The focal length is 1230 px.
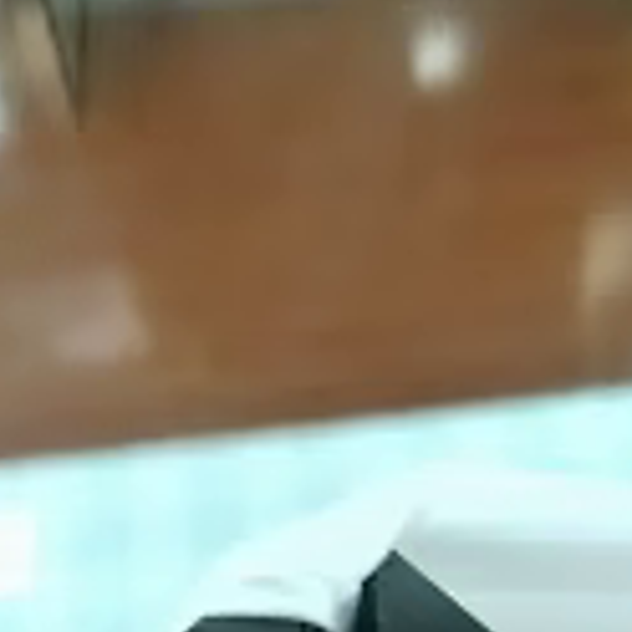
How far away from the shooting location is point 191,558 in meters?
0.82

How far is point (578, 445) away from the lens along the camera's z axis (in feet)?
2.80

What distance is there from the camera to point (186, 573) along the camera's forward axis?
2.672ft

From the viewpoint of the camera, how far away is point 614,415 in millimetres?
869

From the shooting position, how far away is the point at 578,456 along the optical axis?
84.5 centimetres

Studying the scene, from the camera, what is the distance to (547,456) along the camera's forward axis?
84.9cm
